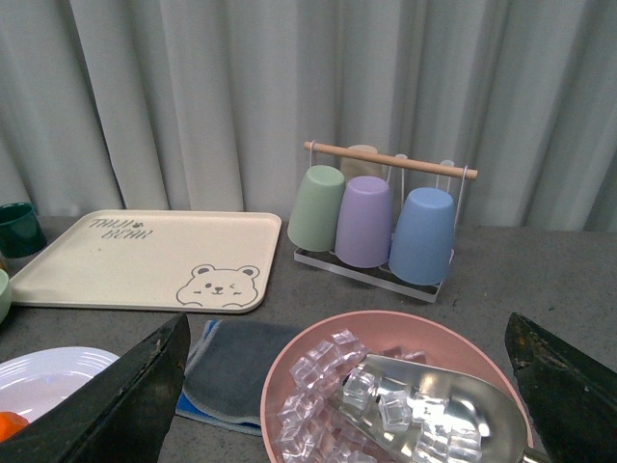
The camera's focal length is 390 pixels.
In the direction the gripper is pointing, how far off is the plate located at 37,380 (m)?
0.196

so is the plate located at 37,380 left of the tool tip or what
Yep.

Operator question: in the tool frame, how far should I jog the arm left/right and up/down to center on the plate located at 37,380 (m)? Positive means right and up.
[-0.298, -0.265]

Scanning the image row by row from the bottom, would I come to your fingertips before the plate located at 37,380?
Nope.

